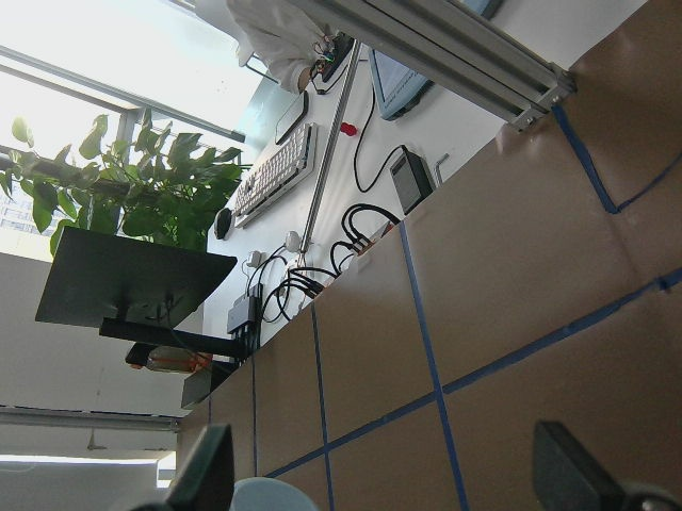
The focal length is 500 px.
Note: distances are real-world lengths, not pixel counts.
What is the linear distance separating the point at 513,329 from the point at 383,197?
0.420 m

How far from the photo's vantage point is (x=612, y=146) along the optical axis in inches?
17.05

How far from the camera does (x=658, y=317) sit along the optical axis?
37.1cm

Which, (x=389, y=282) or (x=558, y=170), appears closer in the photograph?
(x=558, y=170)

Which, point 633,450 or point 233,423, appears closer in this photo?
point 633,450

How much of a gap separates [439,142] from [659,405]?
0.497 m

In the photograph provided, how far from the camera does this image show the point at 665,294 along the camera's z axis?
37.0 cm

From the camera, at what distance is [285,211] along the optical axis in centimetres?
120.1

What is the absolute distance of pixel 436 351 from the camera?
55.9 cm

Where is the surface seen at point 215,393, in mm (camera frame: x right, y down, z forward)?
(-287, 310, 1115)

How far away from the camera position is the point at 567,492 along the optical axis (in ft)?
0.403

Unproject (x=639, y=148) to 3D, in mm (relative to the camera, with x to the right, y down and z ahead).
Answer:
(247, -89, 412)

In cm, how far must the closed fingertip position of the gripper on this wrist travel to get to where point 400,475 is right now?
45.0

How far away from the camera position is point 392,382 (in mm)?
610

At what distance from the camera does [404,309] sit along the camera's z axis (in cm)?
62.3

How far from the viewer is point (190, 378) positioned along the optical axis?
52.02 inches

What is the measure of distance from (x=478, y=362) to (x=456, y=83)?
0.898ft

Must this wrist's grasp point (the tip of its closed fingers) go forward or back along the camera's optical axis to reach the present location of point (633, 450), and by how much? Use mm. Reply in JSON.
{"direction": "forward", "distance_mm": 204}

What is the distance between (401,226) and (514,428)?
30.0 centimetres

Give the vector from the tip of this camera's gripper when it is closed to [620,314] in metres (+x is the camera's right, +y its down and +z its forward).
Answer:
(0.210, -0.010, 0.235)

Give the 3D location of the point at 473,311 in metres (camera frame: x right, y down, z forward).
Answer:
(0.138, 0.059, 0.526)

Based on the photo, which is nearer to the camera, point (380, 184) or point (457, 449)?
point (457, 449)

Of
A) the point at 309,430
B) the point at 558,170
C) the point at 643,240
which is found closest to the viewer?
the point at 643,240

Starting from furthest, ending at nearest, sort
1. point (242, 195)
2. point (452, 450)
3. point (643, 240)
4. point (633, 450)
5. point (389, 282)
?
point (242, 195), point (389, 282), point (452, 450), point (643, 240), point (633, 450)

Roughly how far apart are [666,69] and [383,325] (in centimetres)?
40.8

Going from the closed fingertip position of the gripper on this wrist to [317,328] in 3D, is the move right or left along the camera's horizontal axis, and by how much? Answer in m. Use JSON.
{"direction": "left", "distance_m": 0.054}

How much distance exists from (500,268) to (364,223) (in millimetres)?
371
